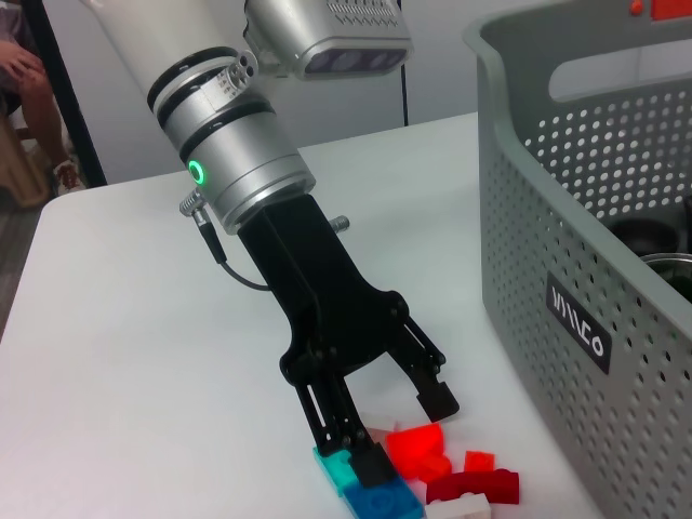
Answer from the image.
The surface at (659, 152) and the surface at (558, 127) are 8.6cm apart.
The actual distance between the surface at (110, 78) and the surface at (407, 91) is close to 36.3cm.
Seen from the camera, of the surface at (500, 100) and the surface at (0, 489) the further one is the surface at (0, 489).
Between the surface at (671, 170) and the surface at (0, 489), the distance is 49.1cm.
The surface at (558, 127) appears at a camera distance of 43.9cm.
